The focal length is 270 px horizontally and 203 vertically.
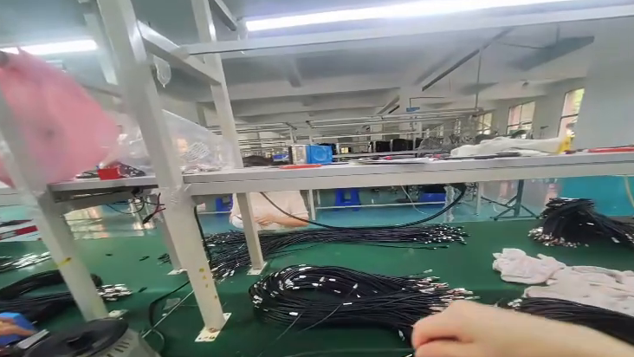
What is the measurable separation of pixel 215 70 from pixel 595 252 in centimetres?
131.1

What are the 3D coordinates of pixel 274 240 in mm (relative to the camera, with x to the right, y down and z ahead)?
(-170, 328, 1044)

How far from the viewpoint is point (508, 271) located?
669 mm

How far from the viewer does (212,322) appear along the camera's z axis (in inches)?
20.86

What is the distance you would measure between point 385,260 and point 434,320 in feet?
2.055

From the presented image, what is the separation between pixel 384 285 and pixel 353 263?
166 mm

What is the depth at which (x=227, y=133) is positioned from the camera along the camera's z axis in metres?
0.749

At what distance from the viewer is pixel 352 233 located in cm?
105.9

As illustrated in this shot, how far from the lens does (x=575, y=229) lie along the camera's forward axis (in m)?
0.907

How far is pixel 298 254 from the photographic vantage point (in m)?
0.908

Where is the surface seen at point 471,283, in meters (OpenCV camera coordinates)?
(0.395, 0.354, 0.633)

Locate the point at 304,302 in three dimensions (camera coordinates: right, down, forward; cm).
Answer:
(-2.7, 34.9, 53.0)

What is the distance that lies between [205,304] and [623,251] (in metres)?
1.235

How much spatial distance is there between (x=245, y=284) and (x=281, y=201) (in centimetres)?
78.9

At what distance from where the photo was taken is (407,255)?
85.7cm

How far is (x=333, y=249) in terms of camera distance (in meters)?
0.938

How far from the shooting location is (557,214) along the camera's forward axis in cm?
100.5
